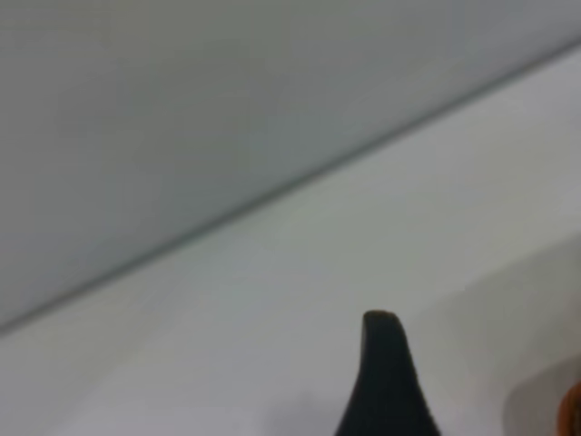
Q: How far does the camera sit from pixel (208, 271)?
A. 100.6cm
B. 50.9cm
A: B
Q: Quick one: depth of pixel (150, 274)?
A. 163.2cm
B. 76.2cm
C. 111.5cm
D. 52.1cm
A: D
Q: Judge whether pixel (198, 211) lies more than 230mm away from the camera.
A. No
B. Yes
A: B
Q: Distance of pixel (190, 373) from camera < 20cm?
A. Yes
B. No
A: B
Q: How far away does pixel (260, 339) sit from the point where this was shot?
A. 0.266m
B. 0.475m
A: B
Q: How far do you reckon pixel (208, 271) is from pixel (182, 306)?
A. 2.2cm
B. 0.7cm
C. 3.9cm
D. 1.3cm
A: C
